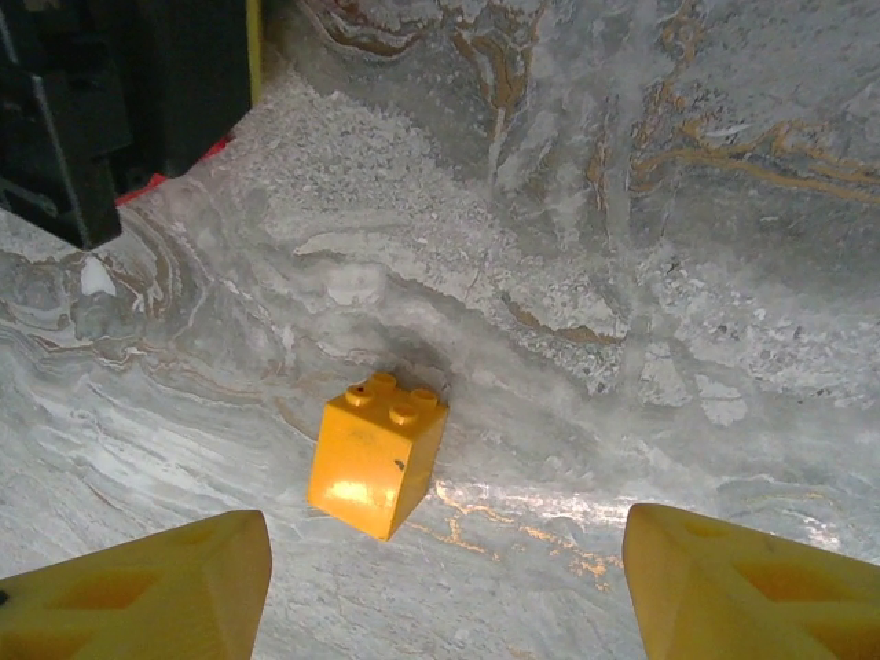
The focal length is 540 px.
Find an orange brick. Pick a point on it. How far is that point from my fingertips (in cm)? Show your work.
Where the fingertips would meet: at (447, 533), depth ≈ 9.3 cm
Orange brick: at (374, 461), depth ≈ 16.6 cm
Ahead = object depth - fingertip depth = 16.6 - 9.3 = 7.3 cm
Right of the fingertips ≈ -2.2 cm
Down from the fingertips ≈ 0.5 cm
Total distance = √(ahead² + right² + down²) = √(7.3² + (-2.2)² + 0.5²) = 7.6 cm
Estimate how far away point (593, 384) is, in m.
0.17
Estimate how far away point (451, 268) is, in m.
0.18
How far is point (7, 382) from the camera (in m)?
0.28
